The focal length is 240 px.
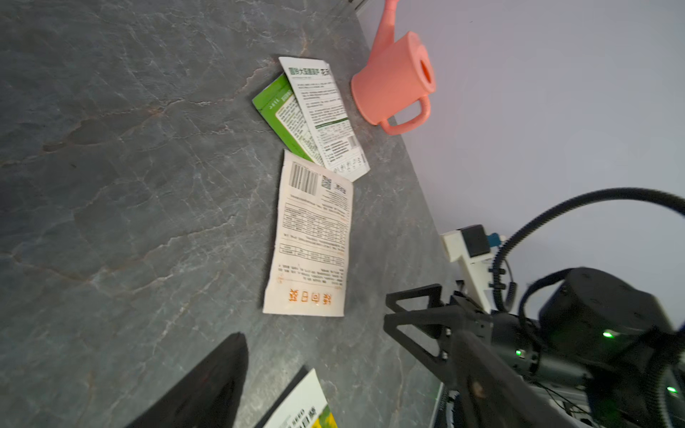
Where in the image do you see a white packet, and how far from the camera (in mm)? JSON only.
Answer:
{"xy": [326, 111], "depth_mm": 351}

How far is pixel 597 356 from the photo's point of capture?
170mm

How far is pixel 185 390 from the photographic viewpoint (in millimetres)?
65

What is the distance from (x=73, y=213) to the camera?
0.150 m

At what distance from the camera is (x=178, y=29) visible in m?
0.226

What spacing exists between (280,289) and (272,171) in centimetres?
12.0

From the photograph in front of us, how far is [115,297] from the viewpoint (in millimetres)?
156

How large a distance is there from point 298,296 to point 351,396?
13.2cm

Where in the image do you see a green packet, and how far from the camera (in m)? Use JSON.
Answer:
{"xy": [269, 105], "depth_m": 0.279}

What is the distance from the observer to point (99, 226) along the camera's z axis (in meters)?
0.158

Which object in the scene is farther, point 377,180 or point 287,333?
point 377,180

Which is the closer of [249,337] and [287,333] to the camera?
[249,337]

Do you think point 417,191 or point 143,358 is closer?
point 143,358

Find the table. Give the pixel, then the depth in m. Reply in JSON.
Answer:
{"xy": [130, 184], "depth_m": 0.174}

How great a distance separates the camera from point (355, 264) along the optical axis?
0.337 metres

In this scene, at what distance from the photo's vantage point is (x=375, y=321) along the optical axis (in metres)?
0.339

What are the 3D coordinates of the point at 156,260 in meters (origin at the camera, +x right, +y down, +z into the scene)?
(-0.138, 0.034, 0.175)

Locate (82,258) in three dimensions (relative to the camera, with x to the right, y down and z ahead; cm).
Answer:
(-16.3, 2.8, 14.9)

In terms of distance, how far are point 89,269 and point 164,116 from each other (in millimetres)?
120

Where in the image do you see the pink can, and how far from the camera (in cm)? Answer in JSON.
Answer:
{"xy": [393, 81], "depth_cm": 39.0}

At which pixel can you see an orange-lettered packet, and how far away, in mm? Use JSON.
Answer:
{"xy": [310, 237], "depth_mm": 286}

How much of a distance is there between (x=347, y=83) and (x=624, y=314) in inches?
16.88
